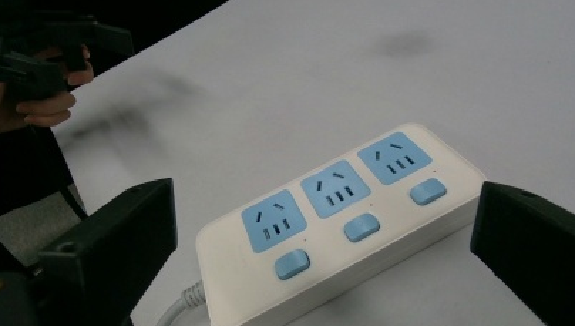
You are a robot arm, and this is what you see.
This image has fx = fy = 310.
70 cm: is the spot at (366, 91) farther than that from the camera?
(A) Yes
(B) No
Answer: B
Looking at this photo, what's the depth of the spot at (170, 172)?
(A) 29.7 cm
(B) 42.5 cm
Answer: A
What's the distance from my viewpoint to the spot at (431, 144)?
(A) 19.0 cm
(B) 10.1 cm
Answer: A
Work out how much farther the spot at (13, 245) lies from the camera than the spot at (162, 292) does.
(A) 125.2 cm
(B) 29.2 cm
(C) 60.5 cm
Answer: A
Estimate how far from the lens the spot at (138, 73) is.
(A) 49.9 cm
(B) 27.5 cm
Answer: A
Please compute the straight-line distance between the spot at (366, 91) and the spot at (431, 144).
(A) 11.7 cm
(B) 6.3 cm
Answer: A
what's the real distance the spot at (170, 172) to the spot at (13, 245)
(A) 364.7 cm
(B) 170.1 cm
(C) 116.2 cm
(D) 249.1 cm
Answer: B
